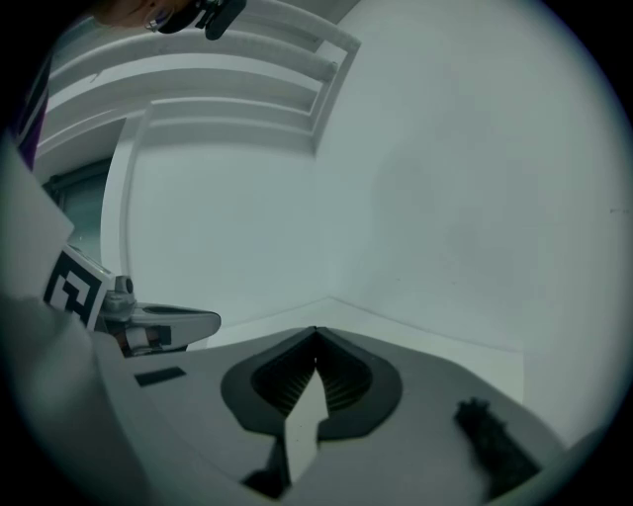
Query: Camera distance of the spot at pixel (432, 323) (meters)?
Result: roughly 0.359 meters
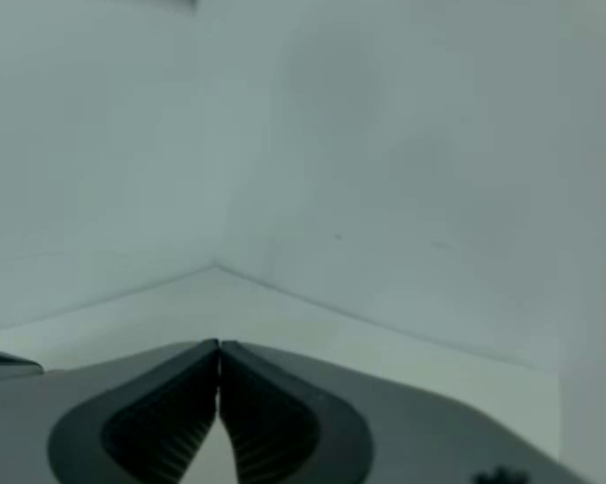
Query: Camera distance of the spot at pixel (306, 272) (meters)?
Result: roughly 0.589 meters
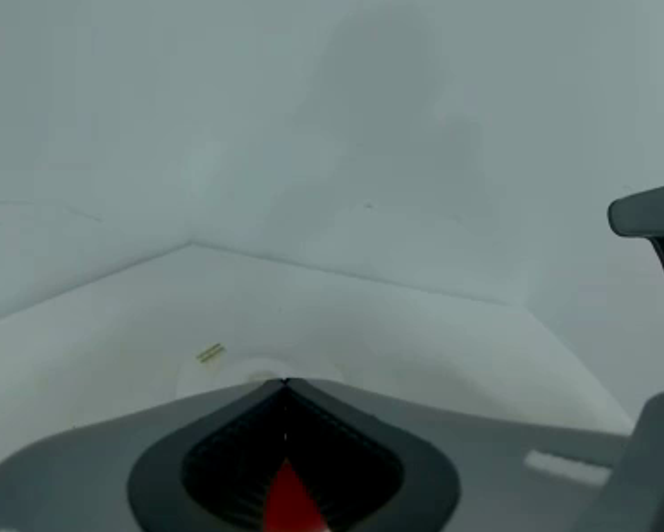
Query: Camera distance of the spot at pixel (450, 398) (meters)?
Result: roughly 0.277 meters
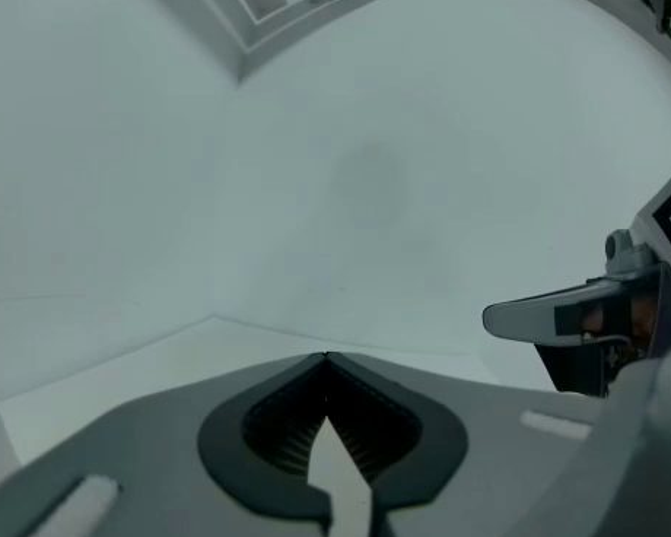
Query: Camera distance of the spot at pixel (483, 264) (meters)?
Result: roughly 0.533 meters
